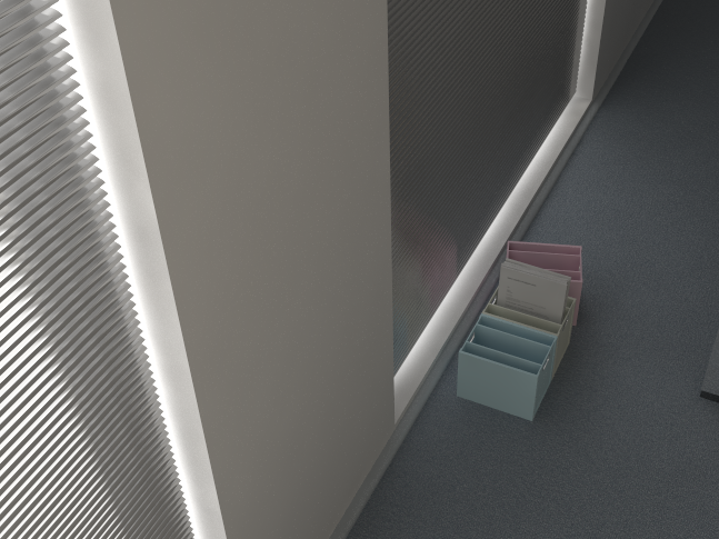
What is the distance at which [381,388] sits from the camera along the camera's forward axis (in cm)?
268

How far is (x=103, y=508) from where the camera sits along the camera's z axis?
1.69 m

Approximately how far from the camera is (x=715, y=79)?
4.42 meters

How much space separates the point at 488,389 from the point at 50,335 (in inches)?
68.5

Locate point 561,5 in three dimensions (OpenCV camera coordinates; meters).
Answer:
(0.74, -0.96, 3.58)

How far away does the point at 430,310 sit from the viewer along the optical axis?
123 inches

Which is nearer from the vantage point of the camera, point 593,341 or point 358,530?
point 358,530

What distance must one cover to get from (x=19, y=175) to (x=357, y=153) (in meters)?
0.92

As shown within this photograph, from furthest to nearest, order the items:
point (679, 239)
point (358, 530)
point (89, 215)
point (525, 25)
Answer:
point (679, 239)
point (525, 25)
point (358, 530)
point (89, 215)

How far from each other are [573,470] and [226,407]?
1310mm

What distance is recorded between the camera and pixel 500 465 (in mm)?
2817

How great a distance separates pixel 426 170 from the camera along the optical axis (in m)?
2.73

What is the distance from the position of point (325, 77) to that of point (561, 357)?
5.19 ft

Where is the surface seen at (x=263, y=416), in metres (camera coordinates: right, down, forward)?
(-0.20, 0.30, 2.03)

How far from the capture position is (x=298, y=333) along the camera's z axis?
2.07 meters

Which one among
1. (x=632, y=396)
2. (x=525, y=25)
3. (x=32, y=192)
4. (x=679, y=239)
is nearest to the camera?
(x=32, y=192)

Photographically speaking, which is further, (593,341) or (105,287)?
(593,341)

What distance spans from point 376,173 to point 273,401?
561mm

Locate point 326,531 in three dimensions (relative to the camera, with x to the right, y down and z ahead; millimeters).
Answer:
(-87, 690, 2582)

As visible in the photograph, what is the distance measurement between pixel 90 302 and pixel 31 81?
0.38 m

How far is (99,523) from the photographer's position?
169 centimetres

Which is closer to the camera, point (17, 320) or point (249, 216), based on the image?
point (17, 320)

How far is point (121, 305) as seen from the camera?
157cm
